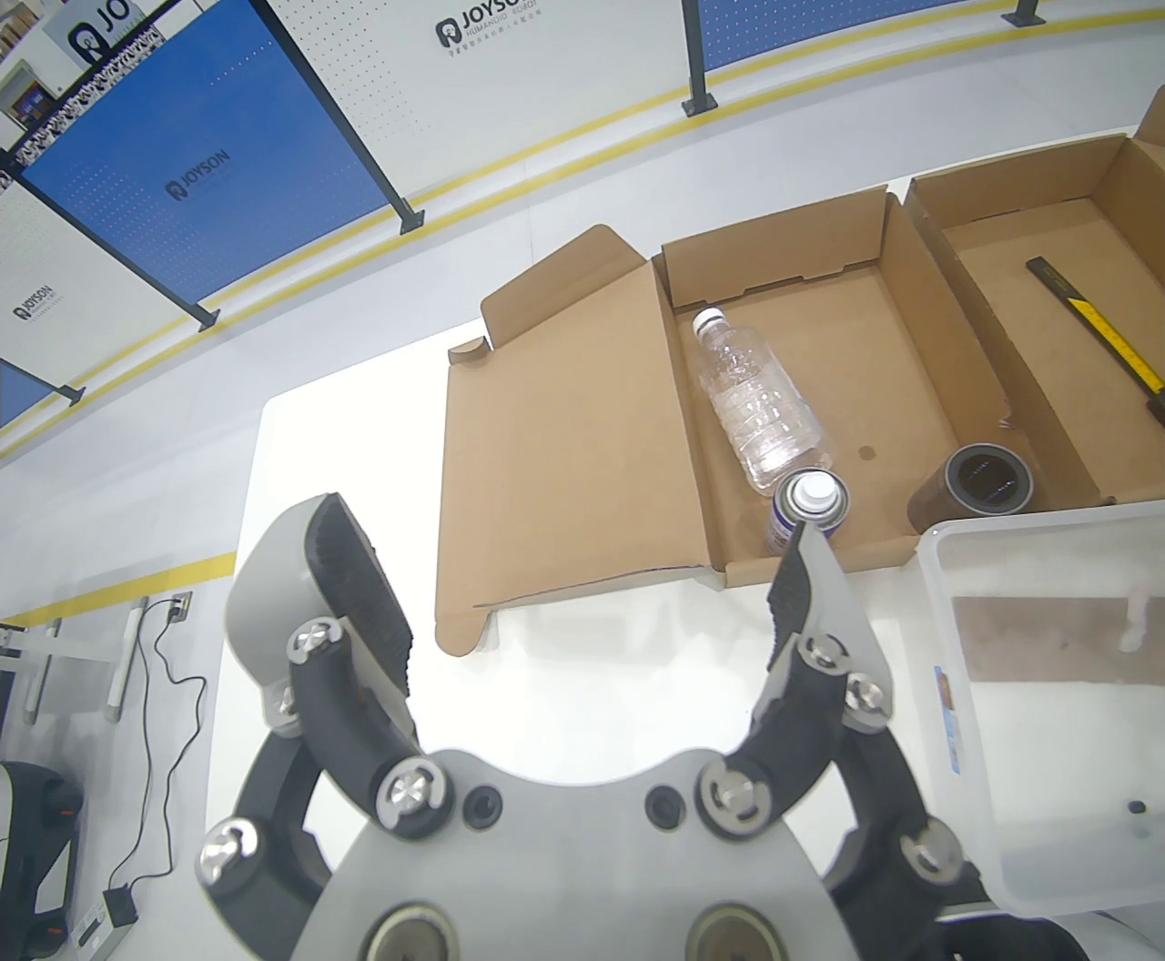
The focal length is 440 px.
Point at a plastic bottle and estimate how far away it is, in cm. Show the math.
Position in the image: (758, 410)
Endpoints: (716, 413), (790, 376)
Apparent size = sqrt((790 - 716)**2 + (413 - 376)**2) = 83 px
Real size ~ 6.3 cm
Distance from the camera = focal length * real size / apparent size = 440 * 6.3 / 83 = 33.4 cm
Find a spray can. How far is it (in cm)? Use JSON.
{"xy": [805, 501], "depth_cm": 26.0}
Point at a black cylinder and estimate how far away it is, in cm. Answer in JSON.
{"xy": [988, 478], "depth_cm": 27.2}
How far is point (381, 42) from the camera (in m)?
1.574
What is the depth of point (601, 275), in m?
0.438
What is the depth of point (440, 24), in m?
1.553
